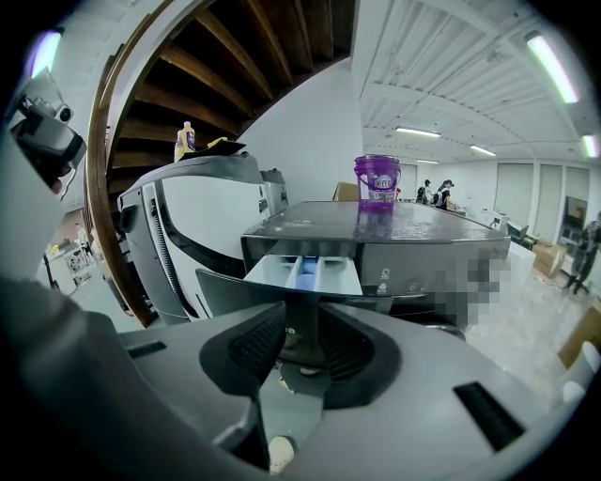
<question>is the drawer seen at (303, 273) further away than 9 cm from cam</question>
<answer>Yes</answer>
<question>Along the viewing direction, how far away is the purple bucket seen at (377, 178)? (Unit: cm)</question>
<answer>41.5</answer>
<question>What's the camera's distance to the spot at pixel (266, 267)? (Unit: cm)</question>
<answer>23.0</answer>
<question>nearer the camera? the spot at pixel (187, 146) or the spot at pixel (274, 176)</question>
<answer>spot at pixel (187, 146)</answer>
<question>Could you figure out which of the spot at pixel (191, 131) and the spot at pixel (173, 257) is farther away?</question>
<answer>spot at pixel (191, 131)</answer>
<question>Now find how far the drawer seen at (303, 273) is from the purple bucket seen at (377, 178). (Unit: cm)</question>
<answer>40.2</answer>
<question>Estimate the distance from the camera to the spot at pixel (333, 173). (Unit: cm)</question>
<answer>153.4</answer>
<question>If you measured straight from the spot at pixel (187, 146) to the spot at pixel (333, 173) with a ruler, what would you get? (Unit: cm)</question>
<answer>141.5</answer>
